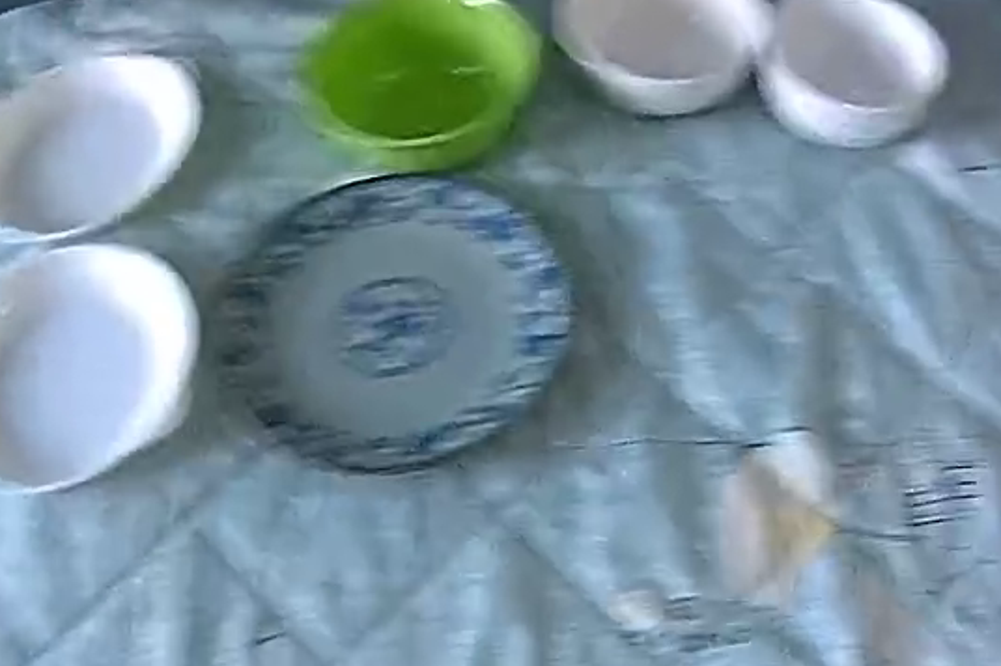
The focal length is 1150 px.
Query: If the robot turns its camera a little to the left, does the small white bowl at pixel [848, 69] move toward the middle of the view? Return JSON.
Result: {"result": "no"}
Query: If each half of the frame held a separate inventory, which half's inventory, left or right, would contain the small white bowl at pixel [848, 69]? Return JSON.
Result: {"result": "right"}
